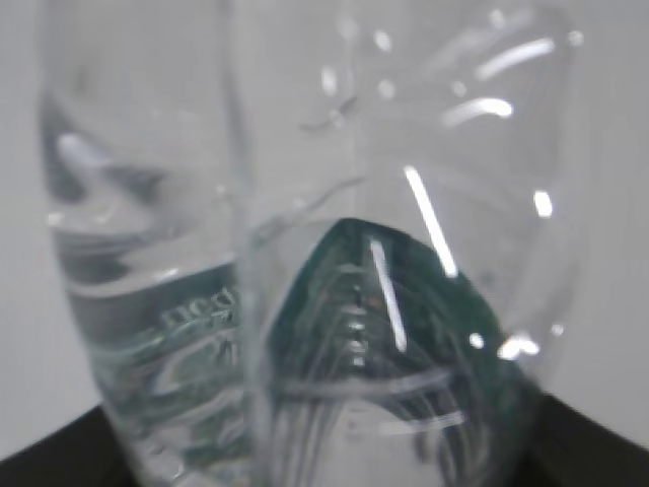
### Camera-to-point 25,371 range?
14.5 cm.

### I want to know how far point 138,426 is from the camera.
7.4 cm.

### i need the depth for point 515,420
7.5 cm.

